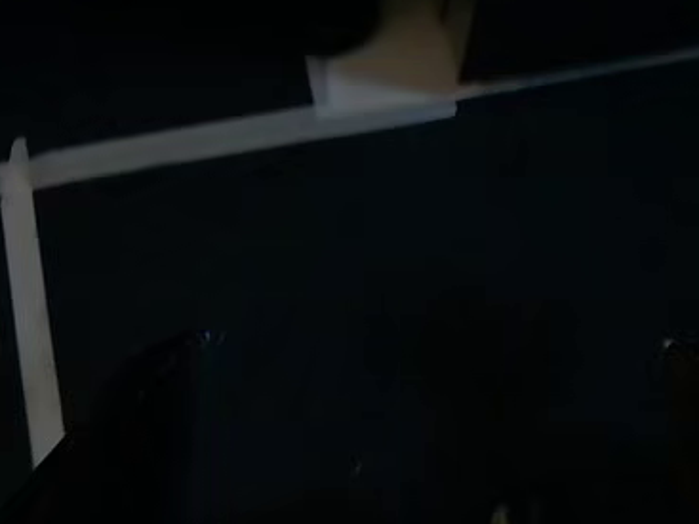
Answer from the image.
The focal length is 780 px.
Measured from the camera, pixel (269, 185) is 74 centimeters away.
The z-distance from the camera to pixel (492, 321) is 71 centimeters.
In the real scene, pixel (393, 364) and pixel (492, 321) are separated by 10 centimeters, point to point.
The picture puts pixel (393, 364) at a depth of 71 centimeters.
